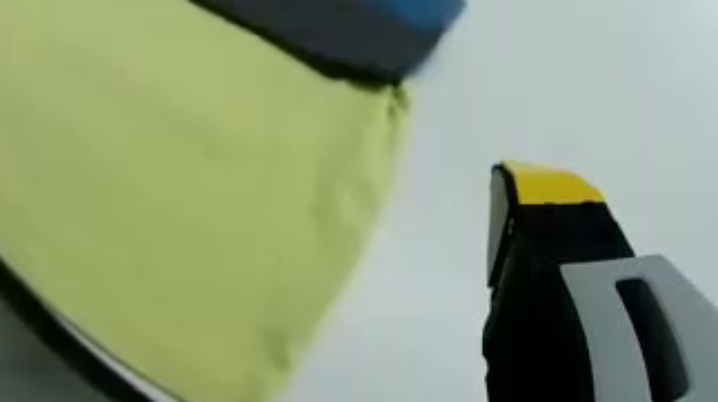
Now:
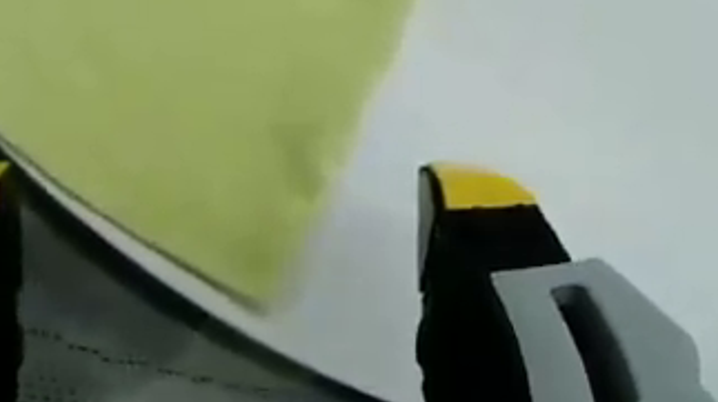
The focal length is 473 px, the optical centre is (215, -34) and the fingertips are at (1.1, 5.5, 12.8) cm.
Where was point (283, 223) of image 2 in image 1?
[261, 380]
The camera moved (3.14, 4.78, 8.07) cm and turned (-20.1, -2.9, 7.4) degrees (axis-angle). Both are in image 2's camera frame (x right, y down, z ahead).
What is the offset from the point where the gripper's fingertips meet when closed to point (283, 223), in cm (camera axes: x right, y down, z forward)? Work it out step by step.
Match in image 1: (261, 380)
Lens distortion: too large to triangulate
Depth ≈ 13.0 cm
Right of the camera ≈ 2.1 cm
Down from the camera ≈ 8.0 cm
From the fingertips = (right, down, depth) − fingertips = (2.1, 8.0, 13.0) − (1.1, 5.5, 12.8) = (1.0, 2.5, 0.2) cm
Would closing now pinch that exact spot? no
